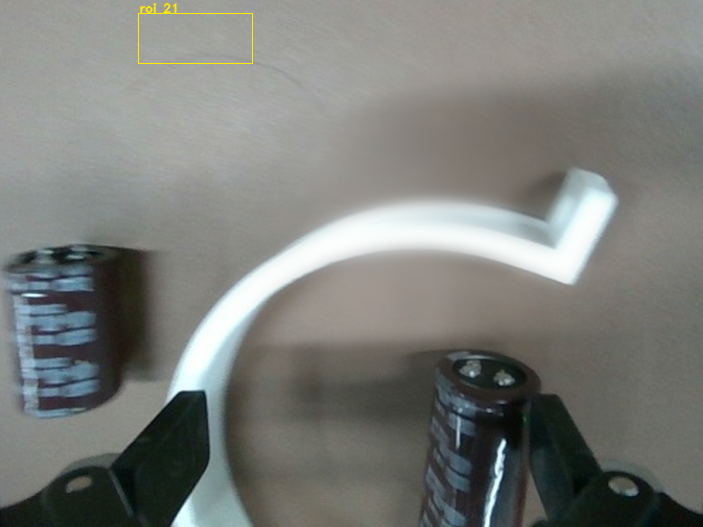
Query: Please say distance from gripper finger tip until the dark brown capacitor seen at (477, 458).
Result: 3.7 centimetres.
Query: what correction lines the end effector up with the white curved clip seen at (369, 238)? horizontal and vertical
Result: Right by 0.2 centimetres, up by 5.8 centimetres.
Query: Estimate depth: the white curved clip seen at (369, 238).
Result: 14.1 centimetres.
